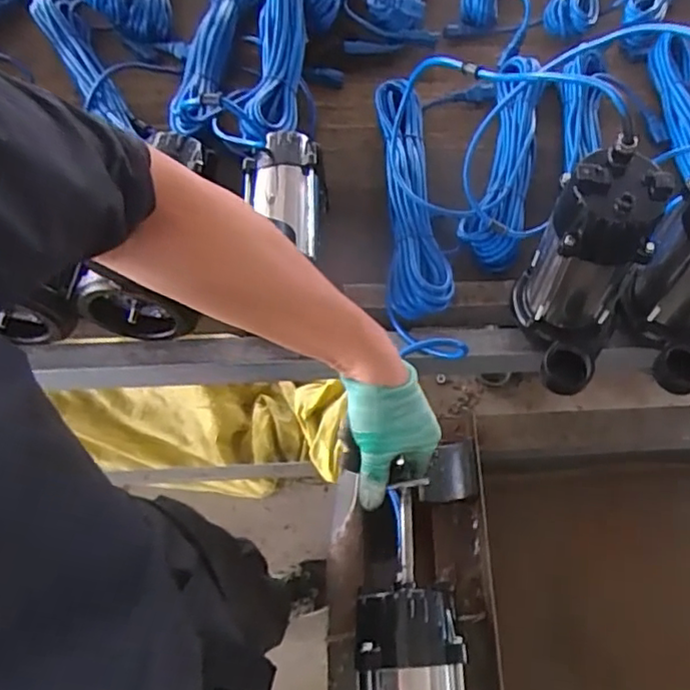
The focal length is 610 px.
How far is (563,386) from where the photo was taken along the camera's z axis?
2.163 feet

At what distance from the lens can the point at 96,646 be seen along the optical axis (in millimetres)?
329

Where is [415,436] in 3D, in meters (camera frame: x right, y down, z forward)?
(0.065, 0.081, 0.540)

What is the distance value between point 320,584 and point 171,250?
39.42 inches

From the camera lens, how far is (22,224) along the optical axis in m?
0.330

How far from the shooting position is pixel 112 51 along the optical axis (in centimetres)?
91.9

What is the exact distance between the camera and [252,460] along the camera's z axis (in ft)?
4.482

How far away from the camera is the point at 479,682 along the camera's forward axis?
0.550m

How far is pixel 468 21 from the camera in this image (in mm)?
906

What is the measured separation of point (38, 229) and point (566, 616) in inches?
27.03

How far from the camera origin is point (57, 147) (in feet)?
1.162

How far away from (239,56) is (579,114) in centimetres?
48.5

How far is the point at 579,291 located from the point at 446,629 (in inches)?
14.57

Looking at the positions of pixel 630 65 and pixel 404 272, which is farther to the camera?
pixel 630 65

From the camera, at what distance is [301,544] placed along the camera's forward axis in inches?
54.69

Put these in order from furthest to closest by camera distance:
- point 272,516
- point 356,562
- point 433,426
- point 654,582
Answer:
point 272,516 → point 654,582 → point 356,562 → point 433,426

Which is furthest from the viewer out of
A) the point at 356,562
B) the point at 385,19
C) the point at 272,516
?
the point at 272,516

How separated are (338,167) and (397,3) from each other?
0.818ft

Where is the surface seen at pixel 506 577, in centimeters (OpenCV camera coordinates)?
(20.7, 29.4, 75.0)

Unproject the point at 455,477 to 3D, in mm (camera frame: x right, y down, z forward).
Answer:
(115, 135, 613)

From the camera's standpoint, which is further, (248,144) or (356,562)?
(248,144)

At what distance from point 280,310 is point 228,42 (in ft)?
1.909

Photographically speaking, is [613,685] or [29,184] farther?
[613,685]
